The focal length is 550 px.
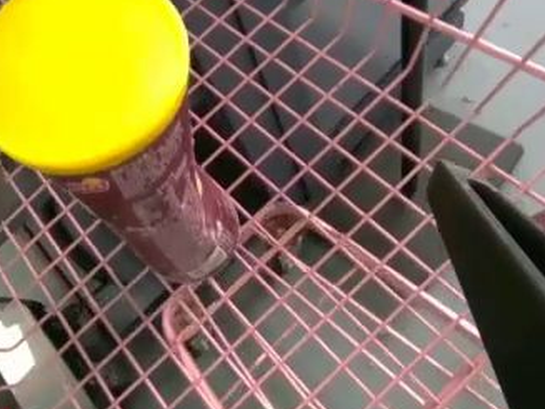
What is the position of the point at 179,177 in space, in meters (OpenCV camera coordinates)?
(-0.034, -0.010, 0.197)

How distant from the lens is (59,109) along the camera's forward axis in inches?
6.07

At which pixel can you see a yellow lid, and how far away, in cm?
(114,124), 15.3 cm

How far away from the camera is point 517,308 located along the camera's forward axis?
0.326 ft

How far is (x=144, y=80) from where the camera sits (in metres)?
0.16

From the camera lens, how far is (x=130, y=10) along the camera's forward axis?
0.16m

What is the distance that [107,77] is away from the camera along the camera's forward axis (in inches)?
6.18

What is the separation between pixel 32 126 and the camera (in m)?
0.15

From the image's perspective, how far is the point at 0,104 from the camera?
15.5 cm

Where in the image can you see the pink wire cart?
[342,314]

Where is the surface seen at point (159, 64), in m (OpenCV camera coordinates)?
(-0.034, -0.041, 0.158)

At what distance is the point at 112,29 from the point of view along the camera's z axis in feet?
0.53
